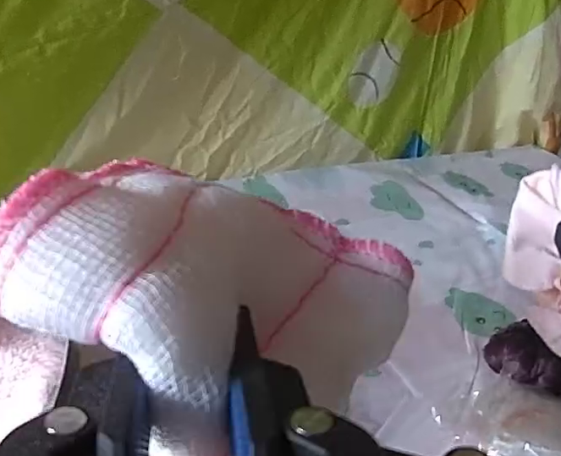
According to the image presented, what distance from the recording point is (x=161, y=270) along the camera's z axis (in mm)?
95

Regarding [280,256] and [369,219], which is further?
[369,219]

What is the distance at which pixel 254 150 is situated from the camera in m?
0.50

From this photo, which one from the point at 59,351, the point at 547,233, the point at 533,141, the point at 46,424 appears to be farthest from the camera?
the point at 533,141

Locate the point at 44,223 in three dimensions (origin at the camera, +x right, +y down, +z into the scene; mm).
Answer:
(-45, 0, 91)

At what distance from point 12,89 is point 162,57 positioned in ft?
0.43

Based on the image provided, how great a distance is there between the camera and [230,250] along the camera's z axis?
0.385 ft

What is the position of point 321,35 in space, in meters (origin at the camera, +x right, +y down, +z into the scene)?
(0.044, -0.183, 0.472)

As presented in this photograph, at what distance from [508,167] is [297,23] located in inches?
11.73

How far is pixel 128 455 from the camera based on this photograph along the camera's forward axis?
7.4 cm

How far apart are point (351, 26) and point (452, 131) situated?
187 millimetres

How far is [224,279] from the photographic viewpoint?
0.353 ft

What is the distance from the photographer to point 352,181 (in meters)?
0.50

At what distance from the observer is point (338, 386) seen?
0.442 feet

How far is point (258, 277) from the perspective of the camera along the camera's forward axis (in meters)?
0.13

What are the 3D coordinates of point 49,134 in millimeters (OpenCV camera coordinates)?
(-196, -79, 406)

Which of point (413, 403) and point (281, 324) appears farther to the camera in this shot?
point (413, 403)

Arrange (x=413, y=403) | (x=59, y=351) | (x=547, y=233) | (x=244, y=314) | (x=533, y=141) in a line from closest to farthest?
(x=244, y=314)
(x=547, y=233)
(x=59, y=351)
(x=413, y=403)
(x=533, y=141)

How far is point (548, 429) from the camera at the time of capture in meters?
0.21

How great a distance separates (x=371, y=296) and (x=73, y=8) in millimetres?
332

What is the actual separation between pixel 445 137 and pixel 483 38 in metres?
0.12

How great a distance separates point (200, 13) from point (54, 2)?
0.12m

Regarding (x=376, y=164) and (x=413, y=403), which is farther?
(x=376, y=164)
